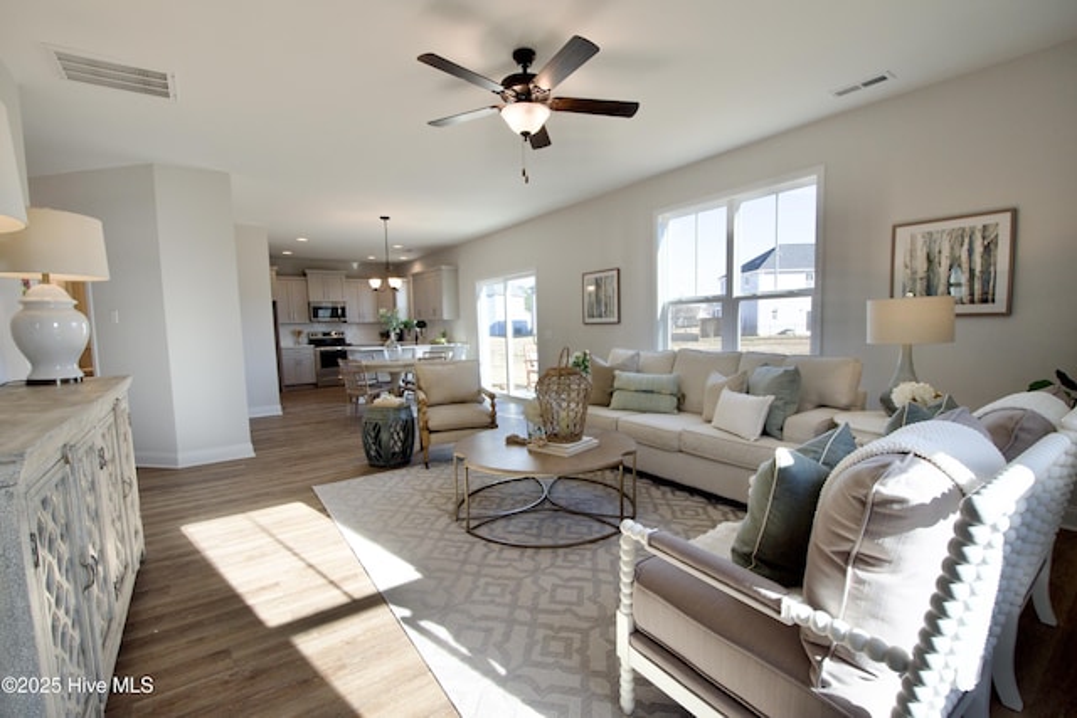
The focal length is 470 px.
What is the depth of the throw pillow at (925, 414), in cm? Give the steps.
Edge pixels: (885, 427), (957, 404)
Actual size ≈ 26.9 cm
Size in the image = √((957 − 885)² + (427 − 404)²) = 76 px
Distance = focal length × actual size / size in the image = 470 × 26.9 / 76 = 166.4 cm
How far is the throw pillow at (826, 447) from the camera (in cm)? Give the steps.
Edge pixels: (801, 454), (849, 425)
Actual size ≈ 17.2 cm
Size in the image = √((849 − 801)² + (454 − 425)²) = 56 px
Distance = focal length × actual size / size in the image = 470 × 17.2 / 56 = 144.4 cm
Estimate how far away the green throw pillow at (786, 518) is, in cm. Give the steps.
Edge pixels: (799, 451), (761, 577)
Actual size ≈ 36.4 cm
Size in the image = √((799 − 761)² + (577 − 451)²) = 132 px
Distance = focal length × actual size / size in the image = 470 × 36.4 / 132 = 129.6 cm
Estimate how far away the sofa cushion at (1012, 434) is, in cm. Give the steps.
Edge pixels: (1004, 458), (1054, 424)
Actual size ≈ 17.8 cm
Size in the image = √((1054 − 1004)² + (458 − 424)²) = 60 px
Distance = focal length × actual size / size in the image = 470 × 17.8 / 60 = 139.4 cm
